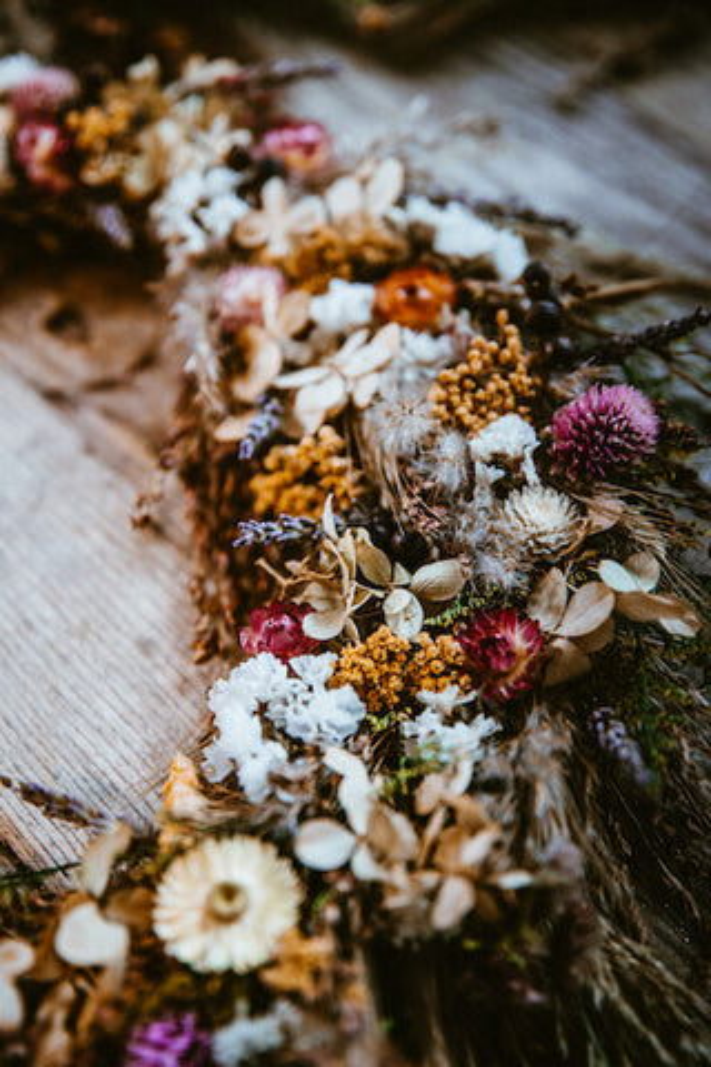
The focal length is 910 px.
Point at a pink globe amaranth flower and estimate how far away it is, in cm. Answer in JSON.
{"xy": [605, 430], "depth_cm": 20.1}
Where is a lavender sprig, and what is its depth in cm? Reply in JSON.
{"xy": [276, 532], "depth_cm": 20.4}
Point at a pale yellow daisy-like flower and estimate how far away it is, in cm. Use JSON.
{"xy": [227, 903], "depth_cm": 16.3}
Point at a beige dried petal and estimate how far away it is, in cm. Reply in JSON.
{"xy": [661, 612], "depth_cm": 18.5}
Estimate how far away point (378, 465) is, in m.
0.218
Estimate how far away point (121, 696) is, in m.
0.226
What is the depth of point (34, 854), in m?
0.204
